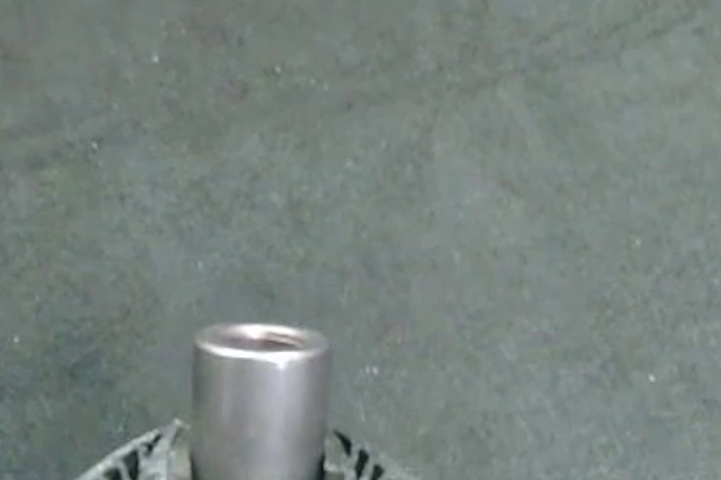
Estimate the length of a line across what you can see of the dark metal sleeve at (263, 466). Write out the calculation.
True span ≈ 1.8 cm
Opposite edges: (191, 463), (321, 469)
Span in the image = √((321 − 191)² + (469 − 463)²) = 130 px
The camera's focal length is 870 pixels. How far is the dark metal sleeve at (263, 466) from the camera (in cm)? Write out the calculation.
Distance = focal length × true span ÷ span in the image = 870 × 1.8 ÷ 130 = 12.0 cm
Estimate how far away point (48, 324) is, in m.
0.208
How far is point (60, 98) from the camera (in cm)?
22.6
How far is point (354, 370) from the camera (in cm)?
19.9
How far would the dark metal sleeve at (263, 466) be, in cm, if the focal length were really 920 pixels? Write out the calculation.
Distance = focal length × true span ÷ span in the image = 920 × 1.8 ÷ 130 = 12.7 cm
